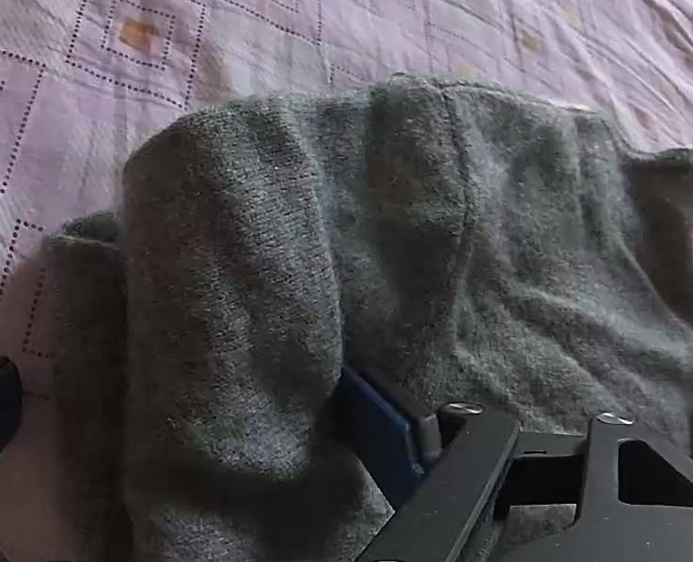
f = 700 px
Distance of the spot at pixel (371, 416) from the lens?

0.121 m

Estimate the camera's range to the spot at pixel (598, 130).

0.226 m

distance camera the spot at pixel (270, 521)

0.125 m

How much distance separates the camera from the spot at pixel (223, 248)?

0.121 m

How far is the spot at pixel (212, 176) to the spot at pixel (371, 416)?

0.050 m

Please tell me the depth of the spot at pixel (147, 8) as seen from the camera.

0.165 m

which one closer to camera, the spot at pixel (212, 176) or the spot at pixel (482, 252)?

the spot at pixel (212, 176)

